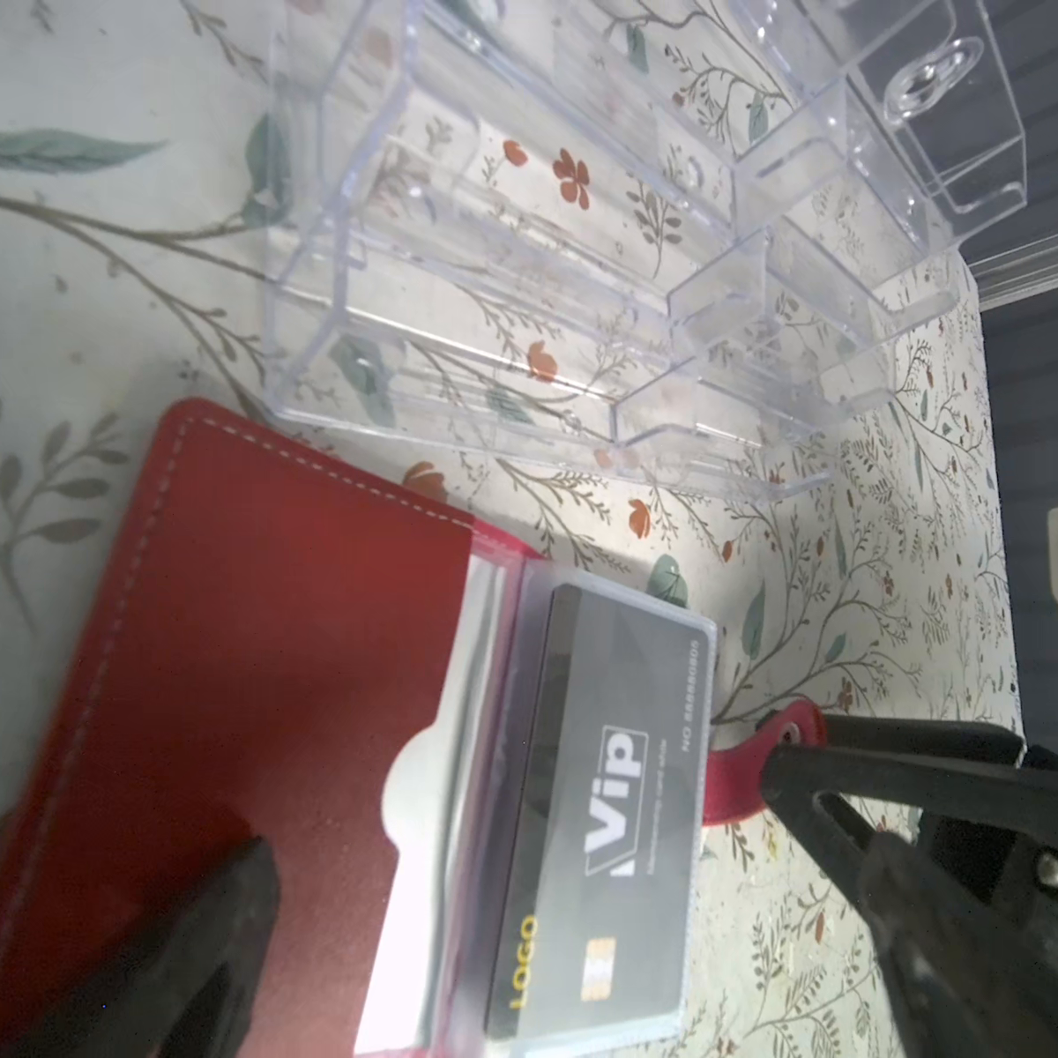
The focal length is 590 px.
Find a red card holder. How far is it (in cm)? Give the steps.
Pixel: (251, 692)
Endpoints: (52, 722), (391, 845)
Size in the image = sqrt((391 - 52)^2 + (845 - 722)^2) = 361 px
Actual size ≈ 5.9 cm
Distance = focal length * actual size / size in the image = 590 * 5.9 / 361 = 9.6 cm
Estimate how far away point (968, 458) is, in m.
0.517
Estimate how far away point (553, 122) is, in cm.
17.8
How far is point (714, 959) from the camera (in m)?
0.193
